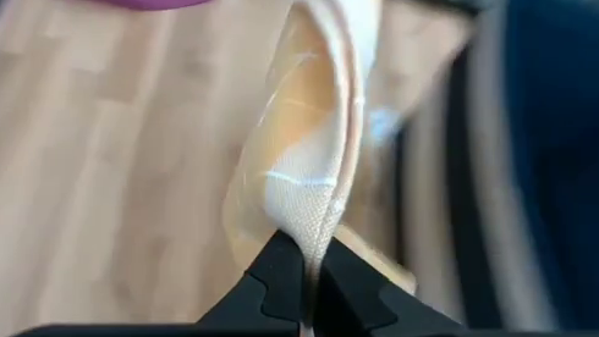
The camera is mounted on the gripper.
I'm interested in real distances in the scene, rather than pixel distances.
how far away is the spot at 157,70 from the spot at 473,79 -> 365 millimetres
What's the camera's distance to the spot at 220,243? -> 426 millimetres
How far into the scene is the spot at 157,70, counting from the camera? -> 493 millimetres
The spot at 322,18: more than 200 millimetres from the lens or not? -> no
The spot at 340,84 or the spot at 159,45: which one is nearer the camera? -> the spot at 340,84
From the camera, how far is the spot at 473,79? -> 360 millimetres
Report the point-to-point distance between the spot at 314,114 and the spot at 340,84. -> 12 millimetres
